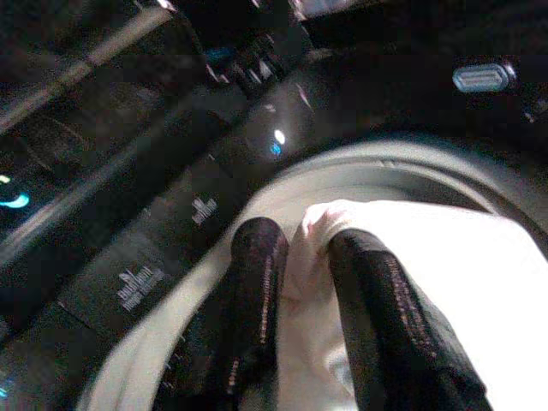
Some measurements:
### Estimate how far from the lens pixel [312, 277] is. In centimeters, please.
10.3 cm

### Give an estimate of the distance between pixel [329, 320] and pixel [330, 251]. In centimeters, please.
1.9 cm

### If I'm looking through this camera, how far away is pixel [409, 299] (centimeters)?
6.5 cm

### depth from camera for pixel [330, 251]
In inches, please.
3.8 in

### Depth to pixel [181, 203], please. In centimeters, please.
34.9 cm

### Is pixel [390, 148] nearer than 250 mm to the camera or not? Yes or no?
No

